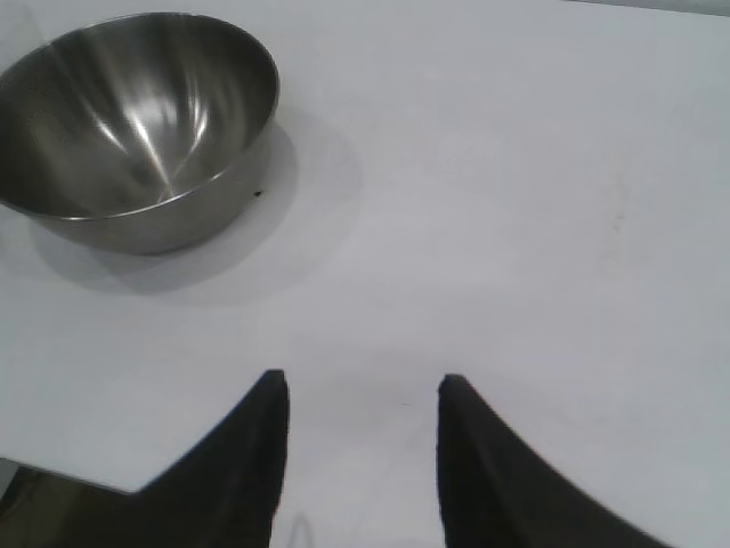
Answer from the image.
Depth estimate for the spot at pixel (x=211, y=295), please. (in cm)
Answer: Somewhere near 32.4 cm.
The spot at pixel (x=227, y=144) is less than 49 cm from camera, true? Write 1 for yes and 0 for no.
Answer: 1
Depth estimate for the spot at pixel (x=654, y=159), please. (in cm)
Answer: It's 36.6 cm away.
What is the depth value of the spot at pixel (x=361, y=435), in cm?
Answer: It's about 27.4 cm away.
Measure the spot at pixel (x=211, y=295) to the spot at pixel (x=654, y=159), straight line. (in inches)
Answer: Around 11.0 in.
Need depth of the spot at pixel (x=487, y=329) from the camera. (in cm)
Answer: About 30.3 cm from the camera.
